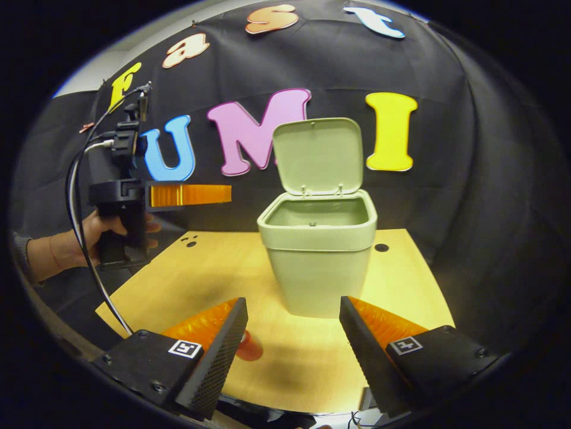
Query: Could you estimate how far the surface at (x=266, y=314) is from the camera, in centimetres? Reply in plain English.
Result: It's 39.6cm away.
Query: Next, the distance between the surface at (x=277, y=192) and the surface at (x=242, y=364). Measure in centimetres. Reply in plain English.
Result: That's roughly 59.6cm.
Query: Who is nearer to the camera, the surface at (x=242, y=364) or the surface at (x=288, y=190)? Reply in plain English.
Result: The surface at (x=242, y=364) is closer to the camera.
